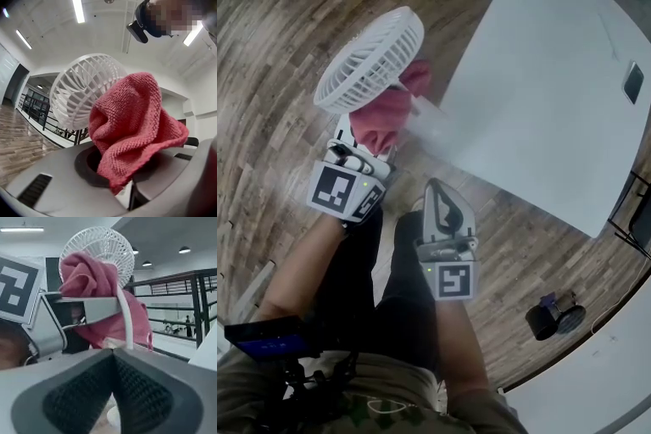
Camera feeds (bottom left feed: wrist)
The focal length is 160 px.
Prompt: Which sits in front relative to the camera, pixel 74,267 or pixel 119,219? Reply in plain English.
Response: The nearer one is pixel 74,267.

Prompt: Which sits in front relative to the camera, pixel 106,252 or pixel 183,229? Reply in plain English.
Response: The nearer one is pixel 106,252.

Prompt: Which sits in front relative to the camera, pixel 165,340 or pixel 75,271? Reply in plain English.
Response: The nearer one is pixel 75,271.

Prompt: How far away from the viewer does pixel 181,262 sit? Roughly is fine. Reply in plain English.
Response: Close to 6.6 meters.

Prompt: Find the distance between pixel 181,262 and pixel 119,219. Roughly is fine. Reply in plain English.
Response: Estimated: 5.6 meters.

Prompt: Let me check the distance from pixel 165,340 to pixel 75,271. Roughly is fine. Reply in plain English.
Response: Approximately 2.2 meters.

